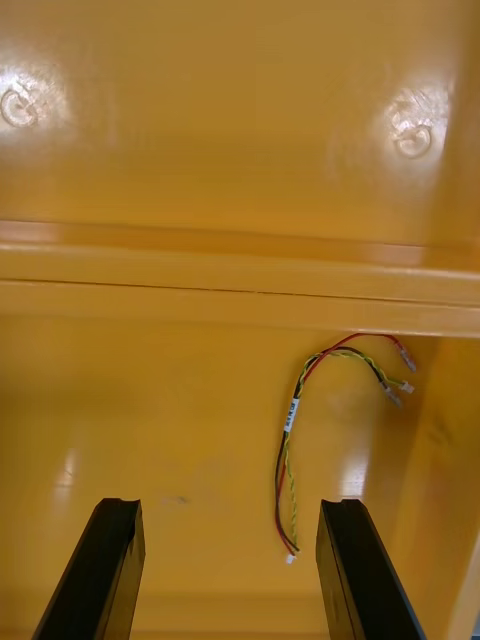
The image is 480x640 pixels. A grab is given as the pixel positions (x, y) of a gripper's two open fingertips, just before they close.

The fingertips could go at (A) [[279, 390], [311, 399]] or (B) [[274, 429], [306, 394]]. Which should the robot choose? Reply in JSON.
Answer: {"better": "A", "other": "slips"}

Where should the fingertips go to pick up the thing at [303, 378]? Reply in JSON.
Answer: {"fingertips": [[271, 403], [311, 411]]}

